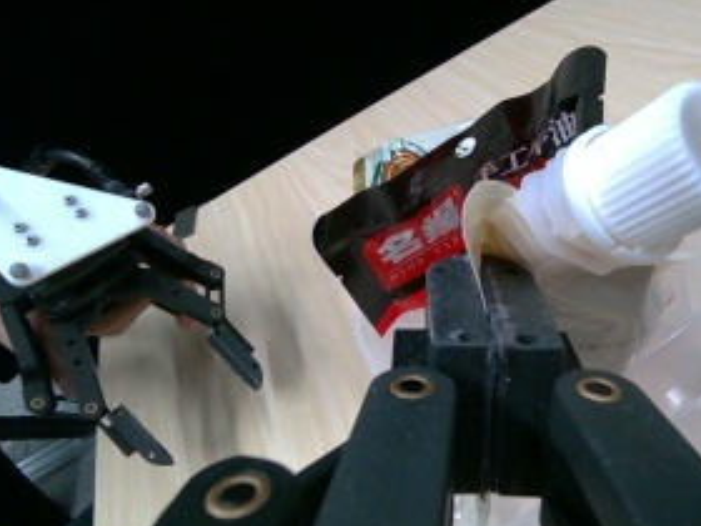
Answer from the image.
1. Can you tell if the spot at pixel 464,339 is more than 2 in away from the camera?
Yes
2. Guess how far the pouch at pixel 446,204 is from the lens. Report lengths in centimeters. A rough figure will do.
19 cm
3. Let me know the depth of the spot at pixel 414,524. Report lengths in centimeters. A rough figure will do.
5 cm
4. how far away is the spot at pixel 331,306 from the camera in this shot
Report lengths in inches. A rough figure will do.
14 in
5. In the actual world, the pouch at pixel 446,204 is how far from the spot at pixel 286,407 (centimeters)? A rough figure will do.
18 cm
